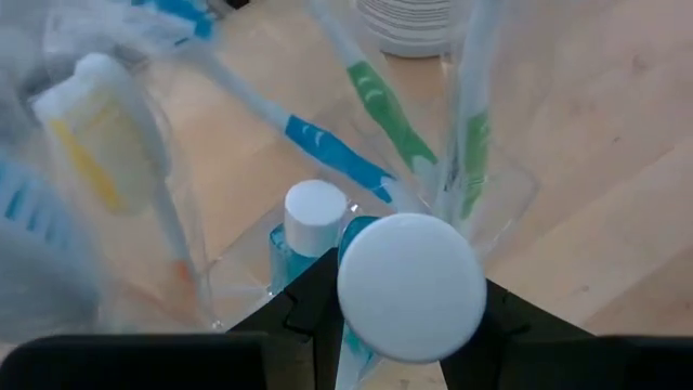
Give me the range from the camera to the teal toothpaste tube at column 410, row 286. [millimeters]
67 mm
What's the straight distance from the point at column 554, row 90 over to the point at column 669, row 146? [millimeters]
70 mm
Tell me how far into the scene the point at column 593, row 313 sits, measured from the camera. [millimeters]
184 mm
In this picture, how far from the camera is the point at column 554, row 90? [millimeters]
217 mm
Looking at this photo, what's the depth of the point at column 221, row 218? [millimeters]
221 mm
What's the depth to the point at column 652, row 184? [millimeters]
197 mm
